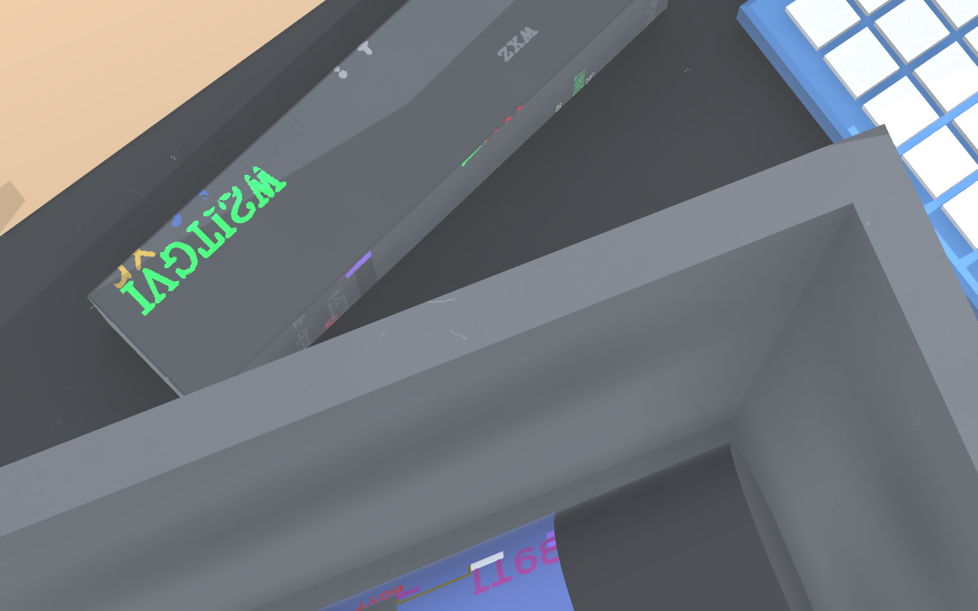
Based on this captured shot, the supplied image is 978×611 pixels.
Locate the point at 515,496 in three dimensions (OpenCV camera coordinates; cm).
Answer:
(0.7, 5.4, 57.9)

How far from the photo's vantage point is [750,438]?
582 mm

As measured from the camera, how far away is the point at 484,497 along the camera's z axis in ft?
1.831

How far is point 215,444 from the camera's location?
0.379 metres

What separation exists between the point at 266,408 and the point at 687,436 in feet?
0.788

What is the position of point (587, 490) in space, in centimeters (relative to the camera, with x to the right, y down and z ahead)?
(2.8, 5.4, 59.5)

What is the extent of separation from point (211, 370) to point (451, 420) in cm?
15.0

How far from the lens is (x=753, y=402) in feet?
1.829

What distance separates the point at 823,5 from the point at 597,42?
0.071m

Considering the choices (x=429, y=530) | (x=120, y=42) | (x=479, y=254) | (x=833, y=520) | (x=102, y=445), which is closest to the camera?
(x=102, y=445)

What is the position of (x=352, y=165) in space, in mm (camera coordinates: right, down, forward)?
(-39, -40, 585)

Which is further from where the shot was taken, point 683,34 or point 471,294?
point 683,34

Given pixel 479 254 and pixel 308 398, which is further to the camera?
pixel 479 254

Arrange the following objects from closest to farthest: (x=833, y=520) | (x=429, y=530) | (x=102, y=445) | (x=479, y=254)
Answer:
(x=102, y=445) → (x=833, y=520) → (x=429, y=530) → (x=479, y=254)

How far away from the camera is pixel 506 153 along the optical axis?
0.617 metres

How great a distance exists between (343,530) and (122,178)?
0.159 metres

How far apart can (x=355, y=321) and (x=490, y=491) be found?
8.4cm

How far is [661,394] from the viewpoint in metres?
0.511

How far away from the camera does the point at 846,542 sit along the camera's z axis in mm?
510

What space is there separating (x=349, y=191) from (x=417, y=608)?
186 mm

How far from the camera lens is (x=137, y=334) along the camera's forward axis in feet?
1.881

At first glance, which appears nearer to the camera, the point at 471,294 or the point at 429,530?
the point at 471,294

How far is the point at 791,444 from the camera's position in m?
0.530
